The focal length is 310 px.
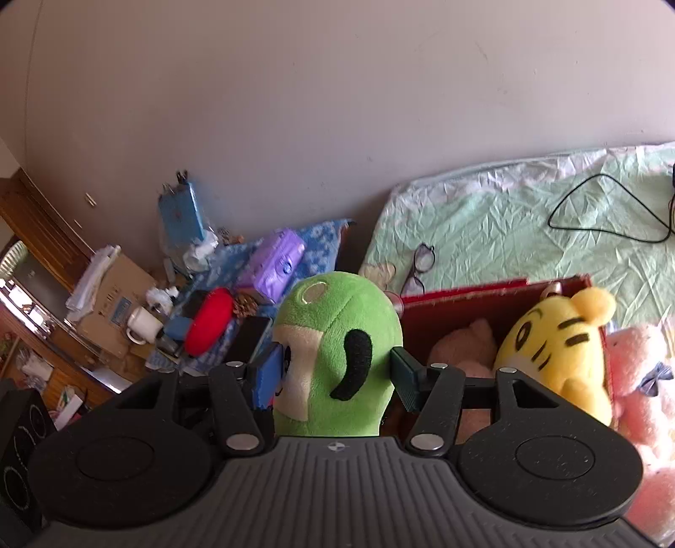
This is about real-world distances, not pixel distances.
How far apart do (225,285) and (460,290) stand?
27.18 inches

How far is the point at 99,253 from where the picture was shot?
1061mm

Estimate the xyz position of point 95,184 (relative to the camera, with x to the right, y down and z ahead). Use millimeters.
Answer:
(-1154, -426, 1126)

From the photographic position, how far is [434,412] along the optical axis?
69 millimetres

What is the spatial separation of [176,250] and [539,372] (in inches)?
41.84

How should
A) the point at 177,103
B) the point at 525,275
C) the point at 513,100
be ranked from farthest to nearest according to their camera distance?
the point at 177,103, the point at 513,100, the point at 525,275

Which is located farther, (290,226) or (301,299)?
(290,226)

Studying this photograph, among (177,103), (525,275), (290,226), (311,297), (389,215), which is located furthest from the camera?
(290,226)

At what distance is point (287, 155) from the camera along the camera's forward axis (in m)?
0.707

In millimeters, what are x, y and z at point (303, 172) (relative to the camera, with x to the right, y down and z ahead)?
(-81, -244, 730)

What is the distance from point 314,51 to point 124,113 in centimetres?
69.4

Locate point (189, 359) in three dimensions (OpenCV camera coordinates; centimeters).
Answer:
(-33.9, 19.7, 64.6)

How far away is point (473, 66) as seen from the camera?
410mm

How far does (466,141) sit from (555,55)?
10.00 inches

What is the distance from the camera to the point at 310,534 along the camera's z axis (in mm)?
35

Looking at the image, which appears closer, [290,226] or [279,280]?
[279,280]

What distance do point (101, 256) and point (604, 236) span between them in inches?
59.41

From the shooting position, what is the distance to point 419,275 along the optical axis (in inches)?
18.01

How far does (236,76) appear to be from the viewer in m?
0.567

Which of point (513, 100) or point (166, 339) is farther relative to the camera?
point (166, 339)

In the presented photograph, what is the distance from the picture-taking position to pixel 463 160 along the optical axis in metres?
0.558

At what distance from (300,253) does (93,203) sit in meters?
1.403

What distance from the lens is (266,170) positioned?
0.763 meters
